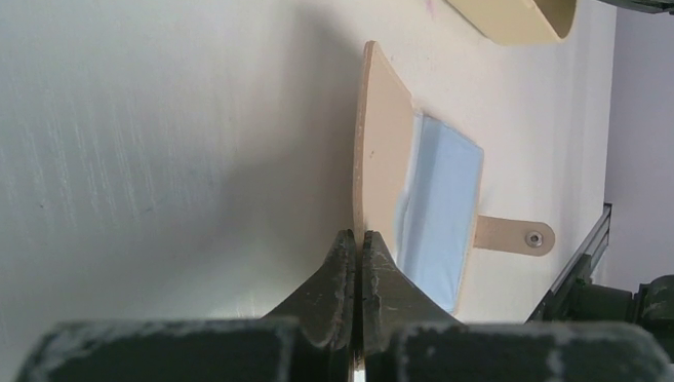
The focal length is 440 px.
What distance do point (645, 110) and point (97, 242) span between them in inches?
31.00

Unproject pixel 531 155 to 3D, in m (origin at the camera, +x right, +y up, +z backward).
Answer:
(0.169, 0.031, -0.371)

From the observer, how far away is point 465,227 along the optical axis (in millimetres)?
253

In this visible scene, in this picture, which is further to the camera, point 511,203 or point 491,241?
point 511,203

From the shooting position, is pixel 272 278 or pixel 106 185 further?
pixel 272 278

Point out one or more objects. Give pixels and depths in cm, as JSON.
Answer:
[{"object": "light blue credit card", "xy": [441, 196], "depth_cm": 22.7}, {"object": "flat tan card holder", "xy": [380, 135], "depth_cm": 15.9}, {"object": "metal snap", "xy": [534, 239], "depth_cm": 24.8}]

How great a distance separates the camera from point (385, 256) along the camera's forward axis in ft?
0.384

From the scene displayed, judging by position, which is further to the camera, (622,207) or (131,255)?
(622,207)

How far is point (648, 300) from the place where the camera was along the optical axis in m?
0.442

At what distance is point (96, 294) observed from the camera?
0.110 meters

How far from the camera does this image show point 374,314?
3.14 inches

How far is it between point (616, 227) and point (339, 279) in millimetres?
799

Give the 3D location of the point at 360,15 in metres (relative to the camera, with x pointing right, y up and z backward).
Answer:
(0.010, 0.071, -0.177)

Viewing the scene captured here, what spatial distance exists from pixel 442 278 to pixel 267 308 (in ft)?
0.382

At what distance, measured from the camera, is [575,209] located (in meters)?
0.530

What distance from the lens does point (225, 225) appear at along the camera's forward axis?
137 millimetres

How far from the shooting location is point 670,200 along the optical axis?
2.201 ft

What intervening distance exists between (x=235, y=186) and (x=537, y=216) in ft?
1.119
